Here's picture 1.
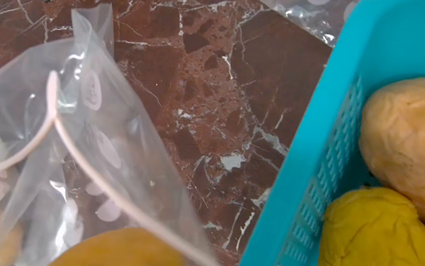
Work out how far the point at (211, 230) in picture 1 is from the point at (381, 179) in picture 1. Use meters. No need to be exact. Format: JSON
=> {"estimate_m": 0.12}
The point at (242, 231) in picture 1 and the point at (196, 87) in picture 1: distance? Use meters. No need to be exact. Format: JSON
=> {"estimate_m": 0.13}
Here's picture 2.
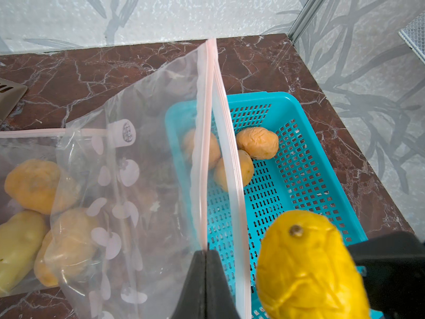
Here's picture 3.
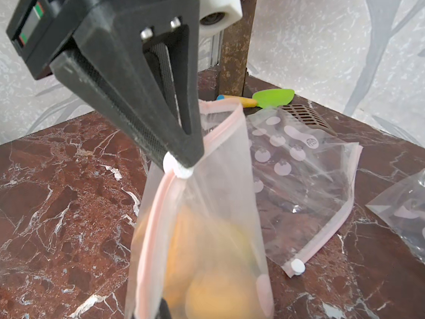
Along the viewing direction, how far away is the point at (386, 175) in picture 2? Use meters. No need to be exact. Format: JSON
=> {"estimate_m": 0.54}
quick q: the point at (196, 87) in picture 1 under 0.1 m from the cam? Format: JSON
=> {"estimate": false}
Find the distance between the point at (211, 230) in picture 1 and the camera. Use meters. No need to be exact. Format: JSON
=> {"estimate_m": 0.25}
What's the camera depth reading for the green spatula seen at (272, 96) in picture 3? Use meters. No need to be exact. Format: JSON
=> {"estimate_m": 0.63}
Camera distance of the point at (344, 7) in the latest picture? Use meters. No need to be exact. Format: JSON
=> {"estimate_m": 0.58}
